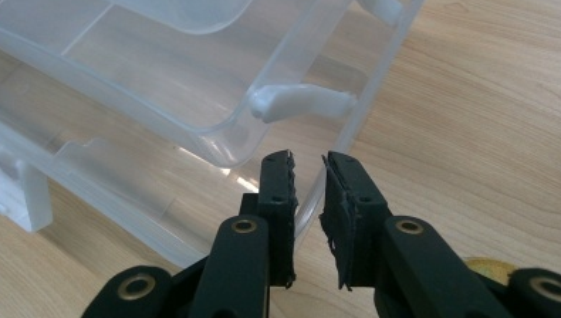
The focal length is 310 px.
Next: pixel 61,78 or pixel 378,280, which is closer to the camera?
pixel 378,280
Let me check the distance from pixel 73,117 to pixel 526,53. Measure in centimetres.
37.3cm
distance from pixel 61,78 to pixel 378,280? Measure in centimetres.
31.1cm
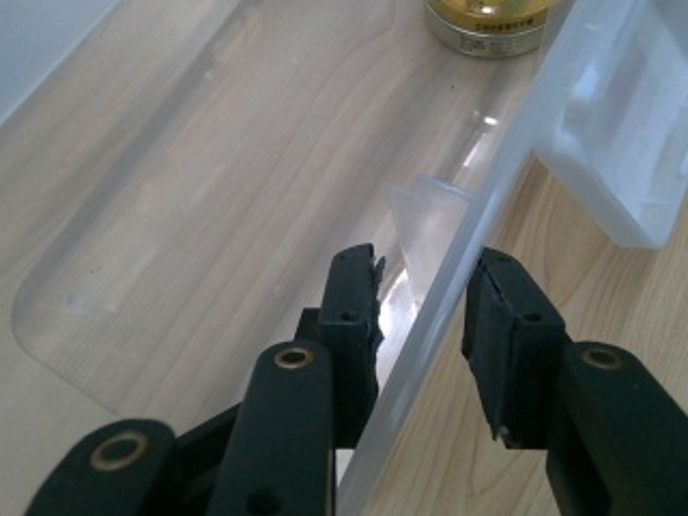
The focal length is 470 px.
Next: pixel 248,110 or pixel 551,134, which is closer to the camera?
pixel 551,134
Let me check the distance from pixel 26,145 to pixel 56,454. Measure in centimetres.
15.4cm
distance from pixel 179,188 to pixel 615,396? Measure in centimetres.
19.9cm
